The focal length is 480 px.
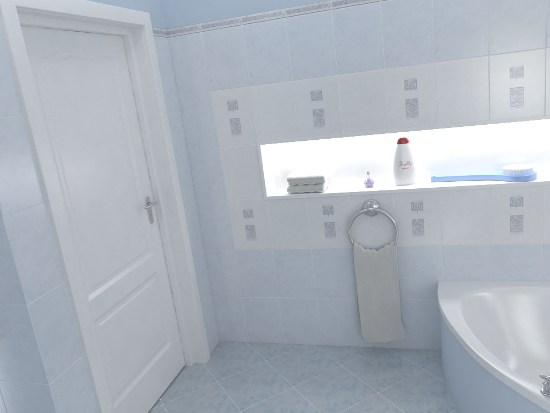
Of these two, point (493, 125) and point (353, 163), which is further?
point (353, 163)

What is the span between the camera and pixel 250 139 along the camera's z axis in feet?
9.31

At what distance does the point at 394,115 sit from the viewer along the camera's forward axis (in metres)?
2.57

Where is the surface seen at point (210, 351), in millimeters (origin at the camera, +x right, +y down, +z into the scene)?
(-425, 959, 3156)

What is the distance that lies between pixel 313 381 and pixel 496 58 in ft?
6.48

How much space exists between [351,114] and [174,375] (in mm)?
1882

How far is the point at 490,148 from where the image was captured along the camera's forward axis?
266 centimetres

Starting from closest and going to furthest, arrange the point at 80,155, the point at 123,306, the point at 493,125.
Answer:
the point at 80,155
the point at 123,306
the point at 493,125

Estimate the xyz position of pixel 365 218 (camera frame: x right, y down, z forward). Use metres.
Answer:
(0.53, 0.07, 2.78)

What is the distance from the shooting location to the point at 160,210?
2.79 m

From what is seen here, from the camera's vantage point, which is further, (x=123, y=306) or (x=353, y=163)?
(x=353, y=163)

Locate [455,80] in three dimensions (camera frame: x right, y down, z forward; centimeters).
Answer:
(93, -65, 245)

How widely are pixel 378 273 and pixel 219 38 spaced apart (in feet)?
5.37

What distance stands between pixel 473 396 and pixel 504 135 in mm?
1382

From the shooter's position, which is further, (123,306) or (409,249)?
(409,249)

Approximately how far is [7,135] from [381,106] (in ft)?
5.88

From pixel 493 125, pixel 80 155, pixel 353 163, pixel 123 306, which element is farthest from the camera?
pixel 353 163

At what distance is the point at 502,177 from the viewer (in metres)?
2.56

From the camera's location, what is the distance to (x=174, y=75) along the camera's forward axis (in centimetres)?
285

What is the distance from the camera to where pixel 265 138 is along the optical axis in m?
2.81

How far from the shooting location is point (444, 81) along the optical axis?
96.8 inches

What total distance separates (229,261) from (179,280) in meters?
0.36

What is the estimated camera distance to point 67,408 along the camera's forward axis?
1900 mm
